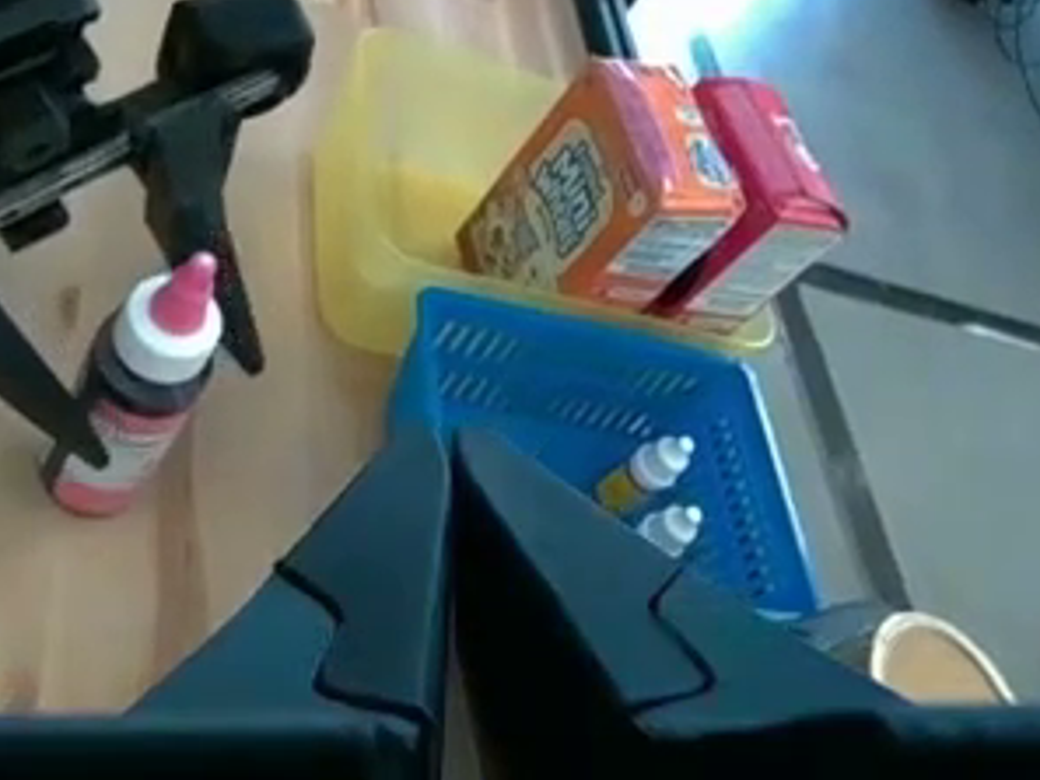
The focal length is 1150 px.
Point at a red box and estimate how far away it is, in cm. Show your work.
Position in the image: (793, 225)
Edge pixels: (734, 331), (782, 98)
Size in pixels = sqrt((782 - 734)^2 + (331 - 98)^2) = 238 px
True size: about 9.5 cm
Distance from the camera = focal length * true size / size in pixels = 1150 * 9.5 / 238 = 45.9 cm
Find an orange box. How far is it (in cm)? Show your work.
Position in the image: (614, 201)
Edge pixels: (547, 285), (691, 100)
Size in pixels = sqrt((691 - 547)^2 + (285 - 100)^2) = 234 px
True size: about 8.8 cm
Distance from the camera = focal length * true size / size in pixels = 1150 * 8.8 / 234 = 43.2 cm
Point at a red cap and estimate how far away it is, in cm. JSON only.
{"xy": [183, 299], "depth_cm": 30.3}
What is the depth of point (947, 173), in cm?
266.0
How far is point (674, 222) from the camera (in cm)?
40.2
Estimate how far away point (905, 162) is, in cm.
260.1
